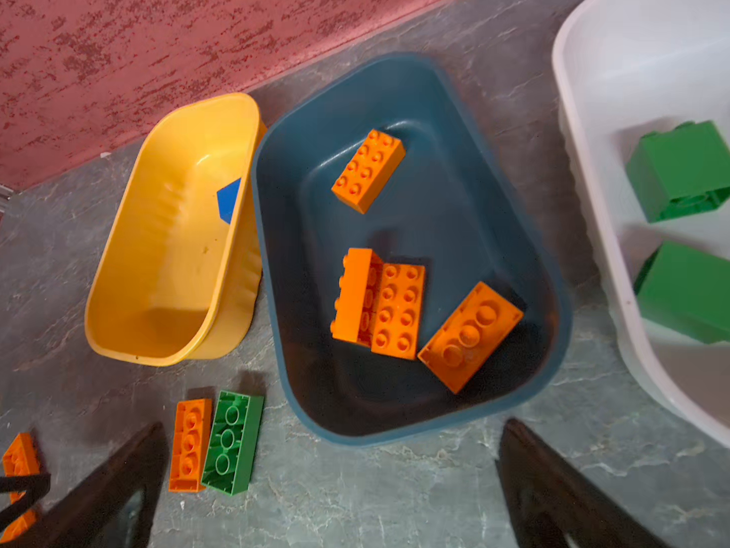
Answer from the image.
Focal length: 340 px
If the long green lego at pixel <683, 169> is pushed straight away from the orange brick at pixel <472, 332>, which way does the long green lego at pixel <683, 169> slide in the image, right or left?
right
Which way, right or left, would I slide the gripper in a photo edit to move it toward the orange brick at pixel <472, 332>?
right
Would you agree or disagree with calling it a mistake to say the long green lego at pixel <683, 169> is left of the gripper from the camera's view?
agree
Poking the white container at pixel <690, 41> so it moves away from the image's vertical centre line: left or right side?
left
